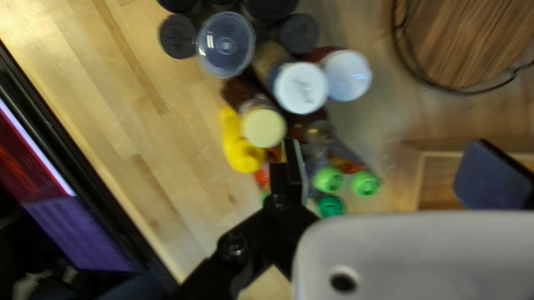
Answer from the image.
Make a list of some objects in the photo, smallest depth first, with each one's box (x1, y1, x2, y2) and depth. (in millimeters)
1. clear lidded container: [197, 12, 255, 78], 288 mm
2. black lidded jar: [159, 14, 197, 59], 298 mm
3. yellow bottle: [220, 106, 267, 173], 310 mm
4. black lidded jar: [270, 13, 319, 54], 314 mm
5. round wooden board: [394, 0, 534, 89], 429 mm

